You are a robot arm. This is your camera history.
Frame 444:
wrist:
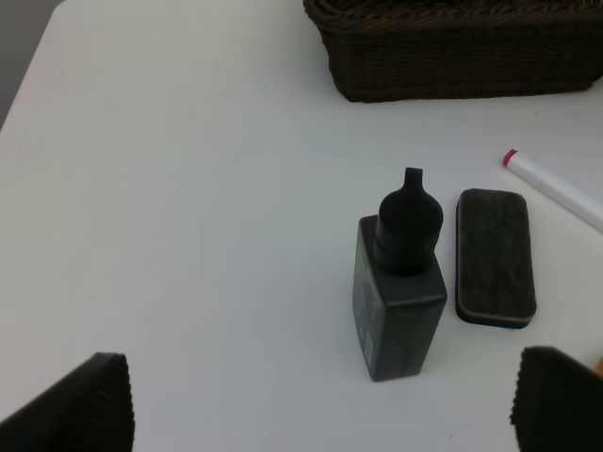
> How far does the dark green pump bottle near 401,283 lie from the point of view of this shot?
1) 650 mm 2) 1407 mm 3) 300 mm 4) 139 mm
3) 300 mm
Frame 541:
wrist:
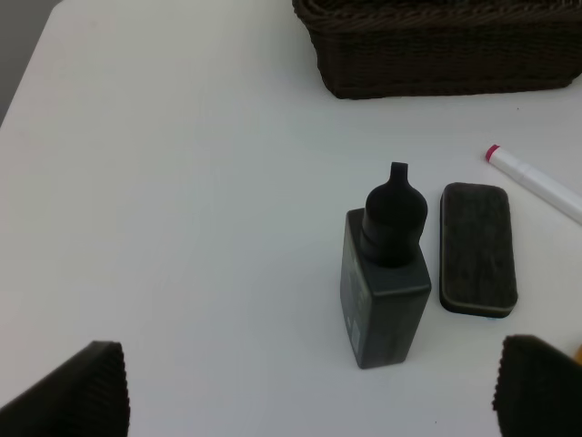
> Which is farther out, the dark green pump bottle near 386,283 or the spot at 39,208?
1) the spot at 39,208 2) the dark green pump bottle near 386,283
1) the spot at 39,208
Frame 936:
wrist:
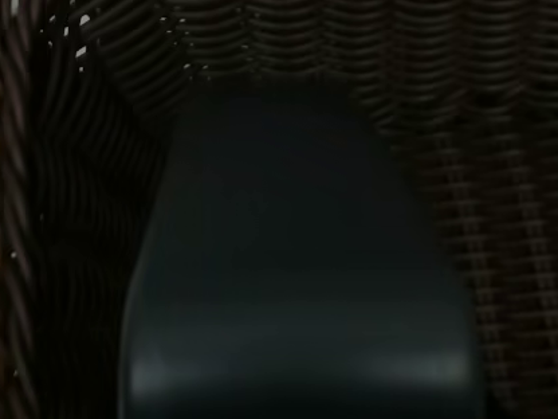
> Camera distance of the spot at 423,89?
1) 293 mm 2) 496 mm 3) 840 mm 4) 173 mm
1) 293 mm
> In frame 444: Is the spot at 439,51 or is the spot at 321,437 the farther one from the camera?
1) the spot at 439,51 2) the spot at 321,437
1) the spot at 439,51
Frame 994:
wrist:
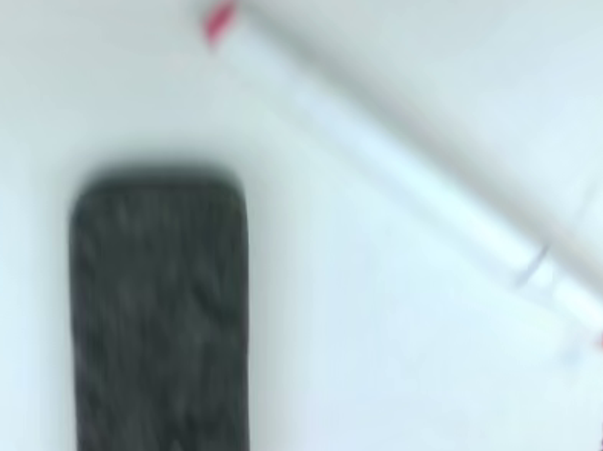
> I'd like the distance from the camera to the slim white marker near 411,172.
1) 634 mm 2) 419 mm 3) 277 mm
3) 277 mm
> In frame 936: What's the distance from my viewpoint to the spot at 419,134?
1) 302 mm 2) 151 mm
1) 302 mm
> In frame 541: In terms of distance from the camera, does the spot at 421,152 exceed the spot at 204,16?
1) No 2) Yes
1) No
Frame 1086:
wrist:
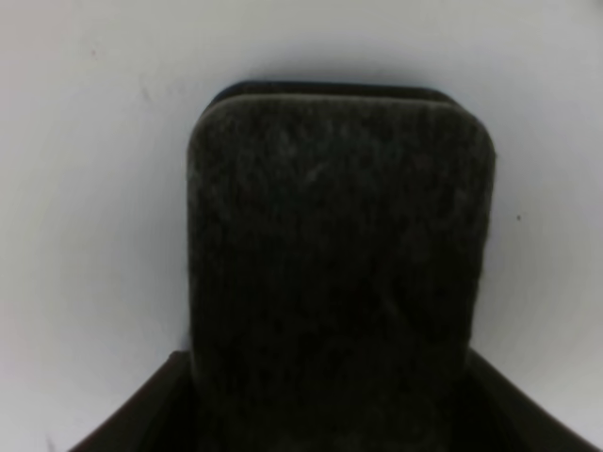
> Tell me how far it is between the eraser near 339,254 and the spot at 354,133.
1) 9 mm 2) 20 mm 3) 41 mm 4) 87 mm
2) 20 mm
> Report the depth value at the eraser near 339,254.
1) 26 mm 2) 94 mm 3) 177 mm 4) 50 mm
2) 94 mm
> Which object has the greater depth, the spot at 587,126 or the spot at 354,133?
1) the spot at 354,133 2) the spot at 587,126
2) the spot at 587,126
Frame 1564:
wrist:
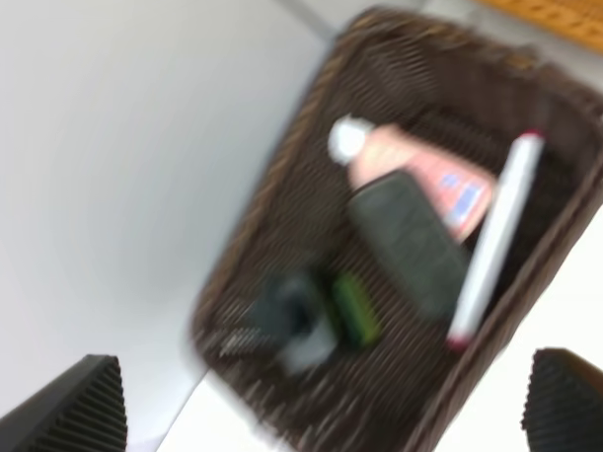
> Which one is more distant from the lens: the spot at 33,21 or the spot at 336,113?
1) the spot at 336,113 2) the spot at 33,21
1) the spot at 336,113
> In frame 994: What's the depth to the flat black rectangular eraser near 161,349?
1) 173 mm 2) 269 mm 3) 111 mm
2) 269 mm
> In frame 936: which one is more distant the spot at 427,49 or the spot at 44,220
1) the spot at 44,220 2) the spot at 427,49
2) the spot at 427,49
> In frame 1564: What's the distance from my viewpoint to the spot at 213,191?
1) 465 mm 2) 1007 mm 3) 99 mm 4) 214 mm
1) 465 mm
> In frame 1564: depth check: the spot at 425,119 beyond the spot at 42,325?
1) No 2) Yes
2) Yes
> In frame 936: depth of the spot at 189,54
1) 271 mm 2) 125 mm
1) 271 mm
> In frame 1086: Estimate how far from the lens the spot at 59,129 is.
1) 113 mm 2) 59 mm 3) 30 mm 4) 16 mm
1) 113 mm
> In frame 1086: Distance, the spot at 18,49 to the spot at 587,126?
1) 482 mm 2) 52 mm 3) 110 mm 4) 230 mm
3) 110 mm
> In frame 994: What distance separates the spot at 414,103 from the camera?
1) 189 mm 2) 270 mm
2) 270 mm
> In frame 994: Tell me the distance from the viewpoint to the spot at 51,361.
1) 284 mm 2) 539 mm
1) 284 mm
